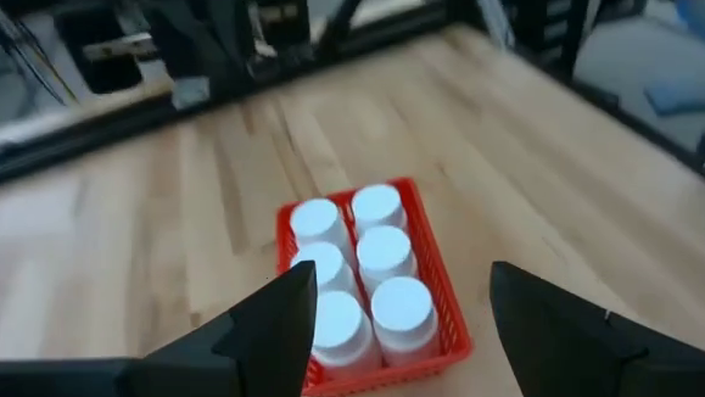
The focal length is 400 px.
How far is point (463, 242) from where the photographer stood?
0.333m

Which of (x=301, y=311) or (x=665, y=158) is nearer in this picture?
(x=301, y=311)

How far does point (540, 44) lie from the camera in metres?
0.664

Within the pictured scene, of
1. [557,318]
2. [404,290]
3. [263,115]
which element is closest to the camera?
[557,318]

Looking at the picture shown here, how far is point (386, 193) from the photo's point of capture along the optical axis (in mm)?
290

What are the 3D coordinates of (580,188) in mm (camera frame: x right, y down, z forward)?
(206, -9, 347)

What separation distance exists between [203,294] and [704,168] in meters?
0.448

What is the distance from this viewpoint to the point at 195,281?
36.1 centimetres

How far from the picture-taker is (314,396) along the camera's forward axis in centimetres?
25.3

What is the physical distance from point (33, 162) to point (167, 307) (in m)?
0.347

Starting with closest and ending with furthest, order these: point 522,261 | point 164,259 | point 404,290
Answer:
1. point 404,290
2. point 522,261
3. point 164,259

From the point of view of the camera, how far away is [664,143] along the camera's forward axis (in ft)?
1.187

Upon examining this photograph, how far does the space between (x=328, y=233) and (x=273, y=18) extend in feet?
0.681

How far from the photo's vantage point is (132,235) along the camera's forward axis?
16.53 inches

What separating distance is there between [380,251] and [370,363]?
69 millimetres

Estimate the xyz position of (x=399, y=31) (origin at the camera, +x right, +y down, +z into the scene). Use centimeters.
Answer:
(7.2, -25.0, 59.3)

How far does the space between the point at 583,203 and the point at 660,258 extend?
0.071 m

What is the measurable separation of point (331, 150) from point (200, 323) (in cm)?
22.7

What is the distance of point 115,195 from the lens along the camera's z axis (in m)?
0.474

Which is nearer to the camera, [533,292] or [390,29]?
[533,292]

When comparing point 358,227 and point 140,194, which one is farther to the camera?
point 140,194

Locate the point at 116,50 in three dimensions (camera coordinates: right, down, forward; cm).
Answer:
(-18.1, -11.3, 31.1)

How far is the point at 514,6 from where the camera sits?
623mm
